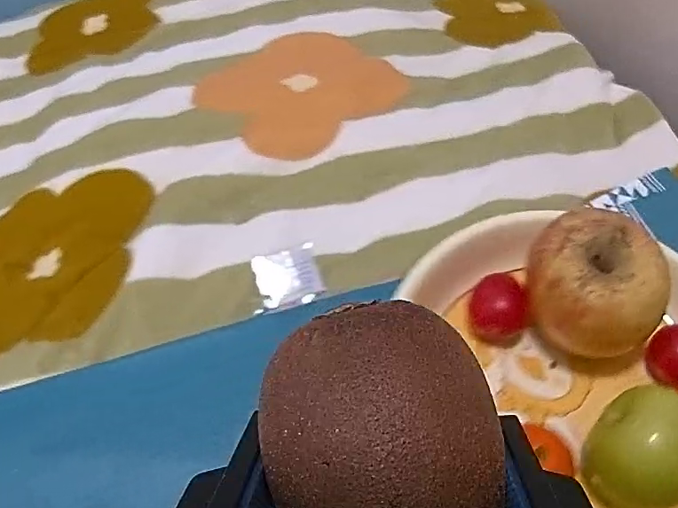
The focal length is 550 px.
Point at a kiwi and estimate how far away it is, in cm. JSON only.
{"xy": [378, 423], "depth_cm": 8.9}
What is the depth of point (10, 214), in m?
0.55
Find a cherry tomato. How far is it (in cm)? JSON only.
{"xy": [674, 355], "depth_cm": 24.3}
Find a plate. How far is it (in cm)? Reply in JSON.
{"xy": [546, 386], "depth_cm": 25.6}
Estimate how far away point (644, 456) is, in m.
0.19
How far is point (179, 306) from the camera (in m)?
0.48
